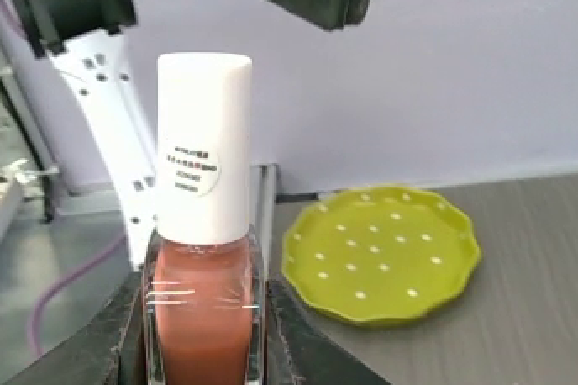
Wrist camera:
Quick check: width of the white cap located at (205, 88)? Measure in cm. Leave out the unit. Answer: 1.4
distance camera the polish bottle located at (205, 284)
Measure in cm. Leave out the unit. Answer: 10.6
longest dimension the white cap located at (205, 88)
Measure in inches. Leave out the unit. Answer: 1.2
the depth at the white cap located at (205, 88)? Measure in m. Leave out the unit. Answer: 0.099
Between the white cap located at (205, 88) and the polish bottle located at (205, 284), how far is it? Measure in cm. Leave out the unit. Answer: 3.1
